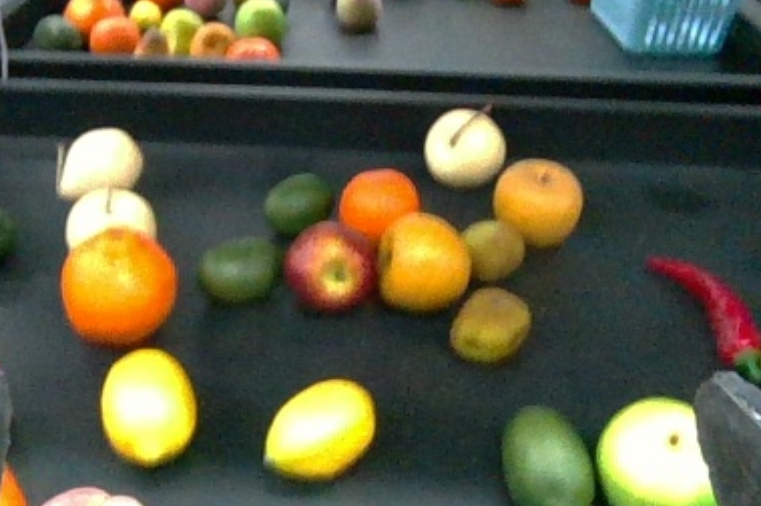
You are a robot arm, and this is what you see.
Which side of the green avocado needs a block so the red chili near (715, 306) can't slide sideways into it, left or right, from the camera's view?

Right.

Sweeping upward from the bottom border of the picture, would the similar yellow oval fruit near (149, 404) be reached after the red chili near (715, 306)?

No.

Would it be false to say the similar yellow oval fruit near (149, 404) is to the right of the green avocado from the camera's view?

Yes.

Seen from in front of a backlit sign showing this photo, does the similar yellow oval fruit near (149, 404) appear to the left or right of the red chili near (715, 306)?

Left.

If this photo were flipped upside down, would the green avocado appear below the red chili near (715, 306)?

No.

